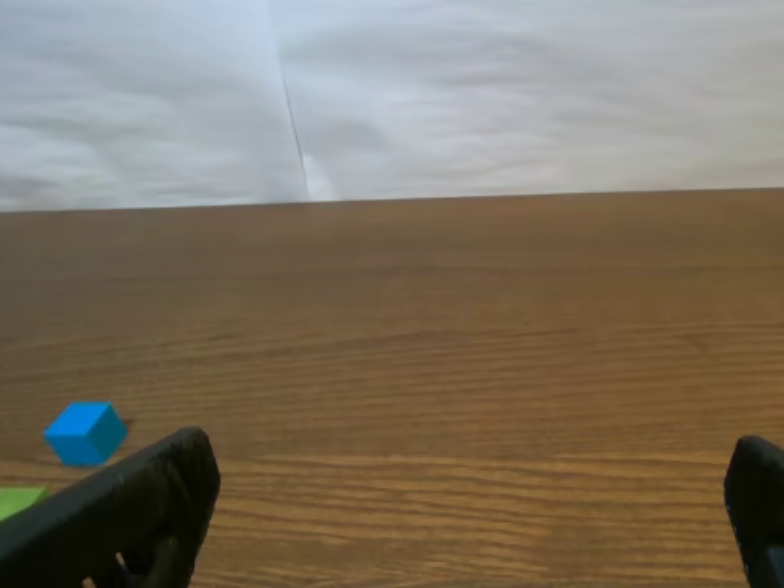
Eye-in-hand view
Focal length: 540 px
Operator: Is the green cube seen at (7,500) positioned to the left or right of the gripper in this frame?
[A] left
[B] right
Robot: A
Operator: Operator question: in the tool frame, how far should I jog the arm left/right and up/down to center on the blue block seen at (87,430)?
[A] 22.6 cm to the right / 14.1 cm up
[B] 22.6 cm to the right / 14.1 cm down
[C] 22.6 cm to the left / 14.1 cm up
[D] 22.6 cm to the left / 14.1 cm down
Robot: D
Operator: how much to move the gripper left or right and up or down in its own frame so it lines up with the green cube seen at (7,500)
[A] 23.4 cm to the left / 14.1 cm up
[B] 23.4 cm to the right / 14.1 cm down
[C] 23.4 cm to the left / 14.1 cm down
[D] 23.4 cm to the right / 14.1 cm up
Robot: C
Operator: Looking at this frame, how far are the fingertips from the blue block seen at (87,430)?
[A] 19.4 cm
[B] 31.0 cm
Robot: B
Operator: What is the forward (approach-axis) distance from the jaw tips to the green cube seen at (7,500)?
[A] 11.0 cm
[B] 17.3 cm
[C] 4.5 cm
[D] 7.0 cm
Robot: A
